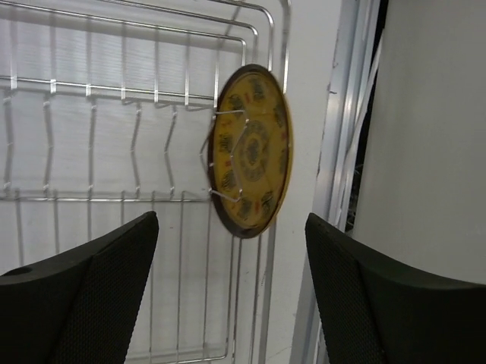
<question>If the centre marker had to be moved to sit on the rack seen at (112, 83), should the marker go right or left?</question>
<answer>left</answer>
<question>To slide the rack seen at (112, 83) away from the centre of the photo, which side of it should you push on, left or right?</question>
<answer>right</answer>
